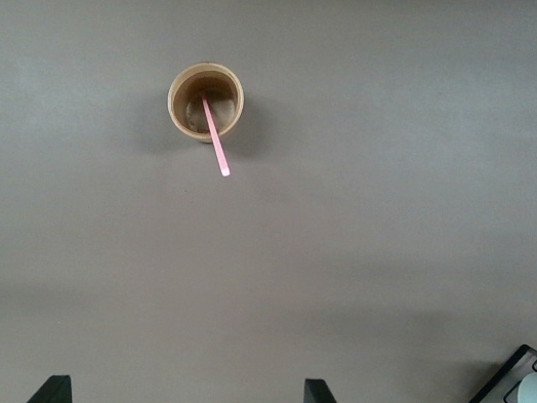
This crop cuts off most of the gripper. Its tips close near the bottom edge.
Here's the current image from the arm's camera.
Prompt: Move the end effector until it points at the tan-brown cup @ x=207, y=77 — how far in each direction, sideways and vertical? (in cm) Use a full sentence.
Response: The lateral and vertical move bringing the gripper in line with the tan-brown cup @ x=207, y=77 is 0.2 cm right and 21.5 cm up.

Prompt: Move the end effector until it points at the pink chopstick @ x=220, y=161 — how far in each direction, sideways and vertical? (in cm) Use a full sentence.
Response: The lateral and vertical move bringing the gripper in line with the pink chopstick @ x=220, y=161 is 1.6 cm right and 11.1 cm up.

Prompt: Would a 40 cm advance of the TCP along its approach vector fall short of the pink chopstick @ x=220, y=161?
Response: no

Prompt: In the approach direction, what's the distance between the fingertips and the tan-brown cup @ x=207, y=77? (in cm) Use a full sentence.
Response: The forward distance from the fingertips along the gripper's axis to the tan-brown cup @ x=207, y=77 is 32.0 cm.

